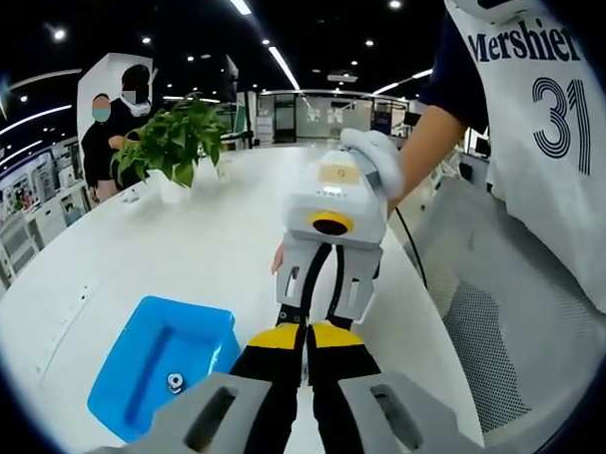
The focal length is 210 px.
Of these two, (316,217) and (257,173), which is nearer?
(316,217)

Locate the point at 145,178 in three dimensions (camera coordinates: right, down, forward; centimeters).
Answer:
(-50.2, -15.8, 51.9)

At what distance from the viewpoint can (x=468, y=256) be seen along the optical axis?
0.821ft

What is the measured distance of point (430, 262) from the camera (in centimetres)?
31.5

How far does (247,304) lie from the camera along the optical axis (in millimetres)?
260

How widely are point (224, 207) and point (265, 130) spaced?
5662 millimetres

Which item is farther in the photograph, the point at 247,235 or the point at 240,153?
the point at 240,153

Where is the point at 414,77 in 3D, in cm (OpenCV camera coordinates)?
(267.2, -359.1, 354.3)

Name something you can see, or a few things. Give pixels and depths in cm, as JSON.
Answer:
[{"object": "leafy green potted plant", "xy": [170, 142], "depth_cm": 45.5}]

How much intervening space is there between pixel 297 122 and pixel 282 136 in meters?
0.585

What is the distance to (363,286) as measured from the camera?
0.162 meters

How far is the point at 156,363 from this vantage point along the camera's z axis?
0.157 m

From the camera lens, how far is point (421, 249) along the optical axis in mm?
342

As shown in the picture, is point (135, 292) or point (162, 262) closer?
point (135, 292)

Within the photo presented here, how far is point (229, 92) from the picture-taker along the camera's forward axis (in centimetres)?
148.2

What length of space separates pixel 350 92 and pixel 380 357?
6.289 meters

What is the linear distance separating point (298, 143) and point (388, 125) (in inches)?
105.94

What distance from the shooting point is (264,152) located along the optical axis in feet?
4.870
